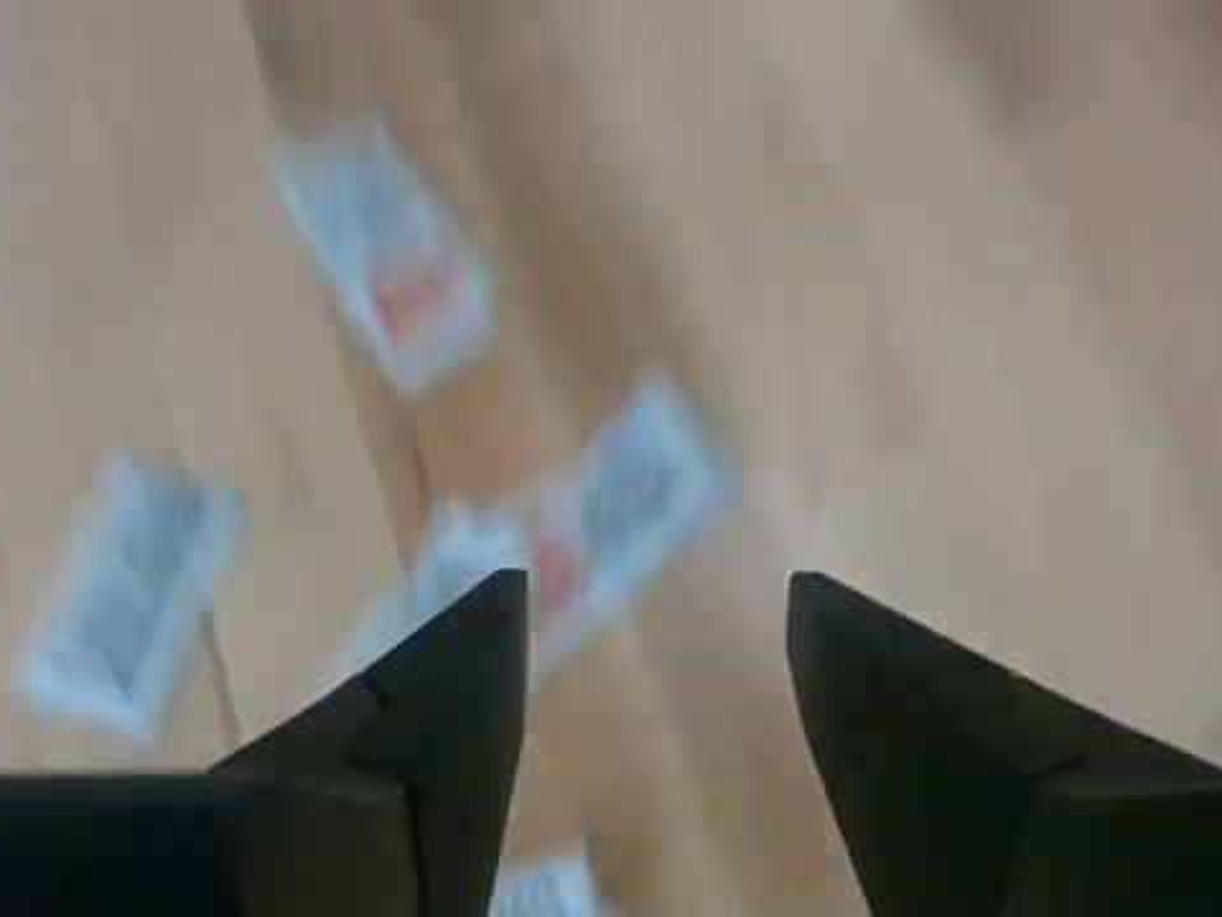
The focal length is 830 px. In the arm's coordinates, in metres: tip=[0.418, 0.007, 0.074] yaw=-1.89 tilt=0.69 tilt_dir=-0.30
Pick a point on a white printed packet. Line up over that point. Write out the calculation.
White printed packet: pixel (164, 523)
Where the gripper would land: (634, 657)
Error right in the image ~ -0.107 m
Error up in the image ~ 0.029 m
Image right, in the arm's axes = (cos(yaw), sin(yaw)) = (cos(-1.89), sin(-1.89)) = (-0.314, -0.949)
Image up, in the arm's axes = (-sin(yaw), cos(yaw)) = (0.949, -0.314)
Move = error right * image right + error up * image up = -0.107 * (-0.314, -0.949) + 0.029 * (0.949, -0.314) = (0.061, 0.092) m
Goal = tip + move = (0.418, 0.007) + (0.061, 0.092) = (0.479, 0.099) m
Length of the move = sqrt(0.061**2 + 0.092**2) = 0.110 m
Lined up before the move (within 0.02 m)? 0.110 >= 0.02, so no
